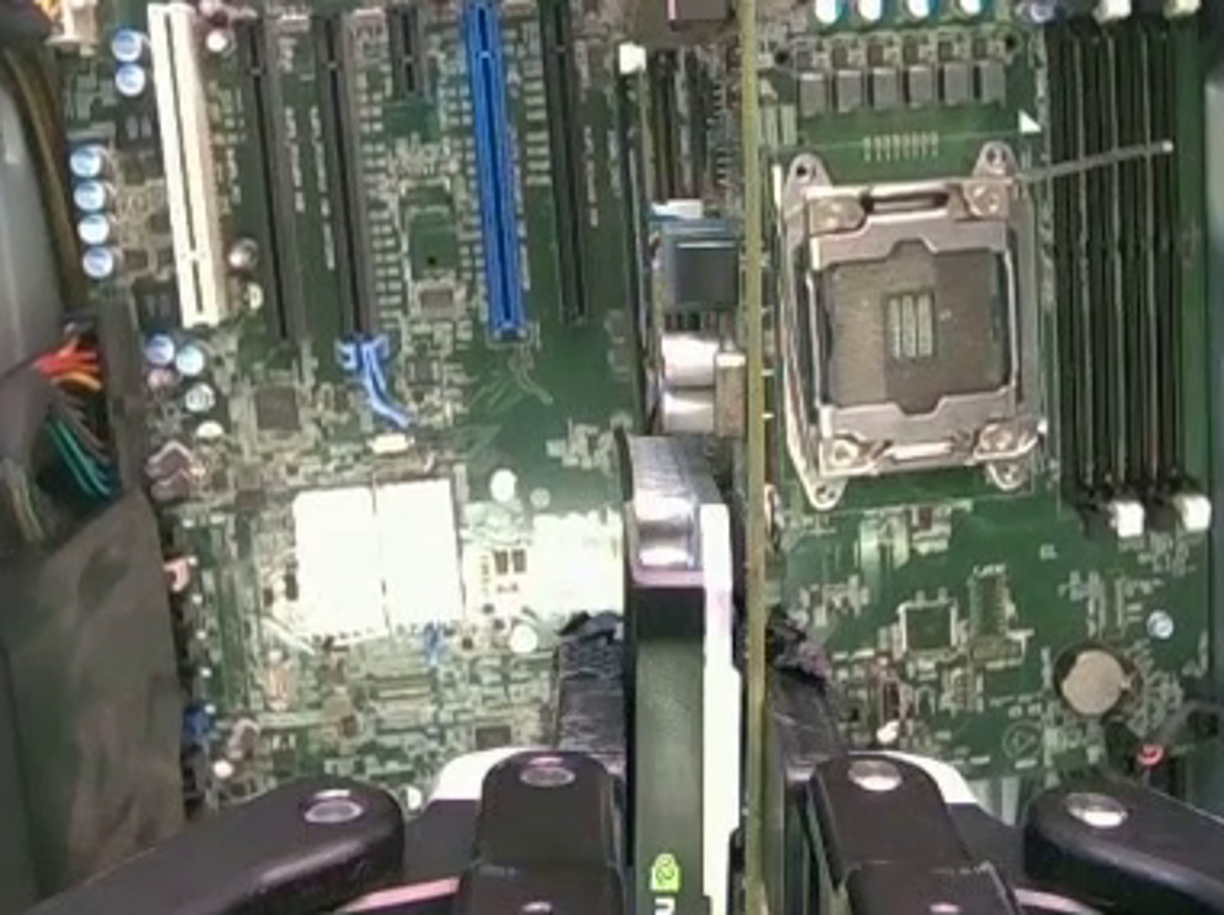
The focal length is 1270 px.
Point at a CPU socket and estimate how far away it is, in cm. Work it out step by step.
Location: (910, 277)
Opposite edges: (903, 185), (917, 471)
Apparent span = sqrt((917 - 903)^2 + (471 - 185)^2) = 286 px
Real span ≈ 8.3 cm
Distance = focal length * real span / apparent span = 1270 * 8.3 / 286 = 36.9 cm
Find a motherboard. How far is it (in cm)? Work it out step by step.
Location: (383, 155)
Opposite edges: (146, 369), (1200, 253)
Apparent span = sqrt((1200 - 146)^2 + (369 - 253)^2) = 1060 px
Real span ≈ 30.4 cm
Distance = focal length * real span / apparent span = 1270 * 30.4 / 1060 = 36.4 cm
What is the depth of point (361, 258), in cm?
34.9
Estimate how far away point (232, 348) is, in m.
0.35
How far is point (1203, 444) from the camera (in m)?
0.38
